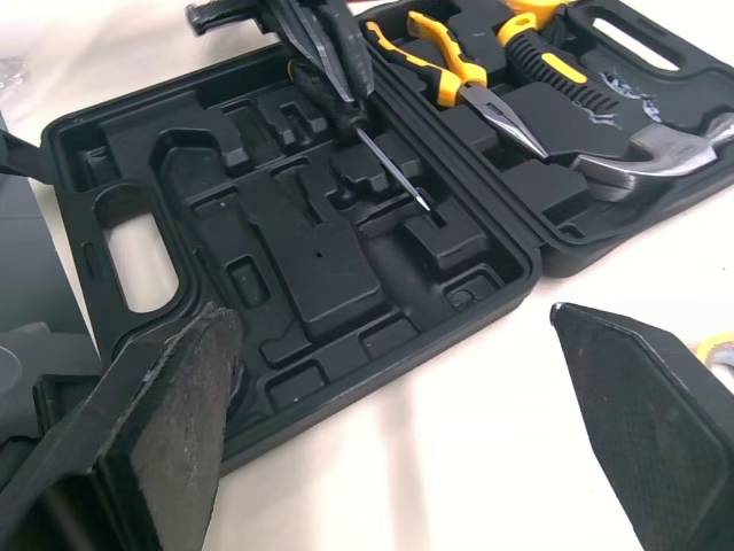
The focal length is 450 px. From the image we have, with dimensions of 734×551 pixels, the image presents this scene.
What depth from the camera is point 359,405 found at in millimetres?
193

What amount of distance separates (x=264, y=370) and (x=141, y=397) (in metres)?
0.139

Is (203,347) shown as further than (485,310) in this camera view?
No

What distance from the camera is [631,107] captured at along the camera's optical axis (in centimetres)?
25.6

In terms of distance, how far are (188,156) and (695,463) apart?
27.2 cm

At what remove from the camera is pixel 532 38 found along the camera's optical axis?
0.940 feet

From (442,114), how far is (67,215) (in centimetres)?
20.5

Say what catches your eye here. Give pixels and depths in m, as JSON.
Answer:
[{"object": "hammer", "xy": [676, 142], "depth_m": 0.238}]

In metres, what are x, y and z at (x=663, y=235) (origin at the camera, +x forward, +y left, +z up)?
(0.232, -0.154, 0.021)

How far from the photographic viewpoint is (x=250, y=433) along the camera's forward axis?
16.9 cm

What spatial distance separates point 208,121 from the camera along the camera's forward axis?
27.2 centimetres

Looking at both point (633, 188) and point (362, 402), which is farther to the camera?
point (633, 188)

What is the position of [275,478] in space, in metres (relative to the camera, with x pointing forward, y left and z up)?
(0.180, 0.035, -0.080)

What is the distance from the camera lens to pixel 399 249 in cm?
22.1

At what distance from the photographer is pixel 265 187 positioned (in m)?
0.241

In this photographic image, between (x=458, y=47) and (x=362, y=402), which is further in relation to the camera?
(x=458, y=47)

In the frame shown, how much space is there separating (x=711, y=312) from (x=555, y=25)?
8.21 inches

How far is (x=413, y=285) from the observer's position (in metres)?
0.212
